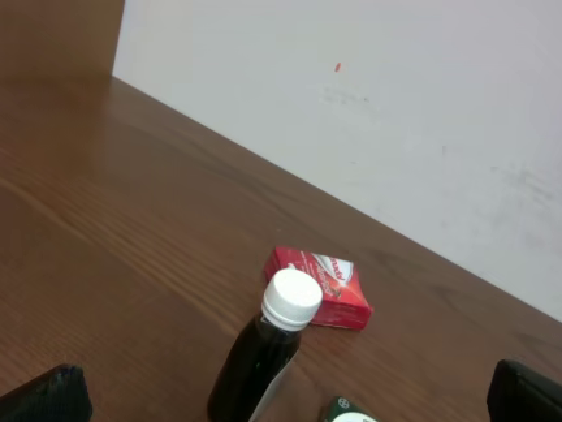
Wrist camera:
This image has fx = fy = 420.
What advance is still needed to bring the fingertips level with the white cap at column 292, row 301?
A) 0.109 metres
B) 0.462 metres
C) 0.053 metres
D) 0.224 metres
A
How far in front of the tool tip does the dark bottle at column 266, row 347 sit along the tool axis, ignoring sideways offset?
A) 0.039 metres
B) 0.065 metres
C) 0.108 metres
C
Depth to the red box at column 346, row 310, please.
A) 0.376 metres
B) 0.238 metres
A
Does reaching the red box at column 346, row 310 mean moving the hand left or right?
A) right
B) left
A
How far must the arm move sideways so the gripper is aligned with the dark bottle at column 266, row 347?
0.006 metres to the left
Determine the left-right offset of the white cap at column 292, row 301 from the fingertips.
0.007 metres to the right
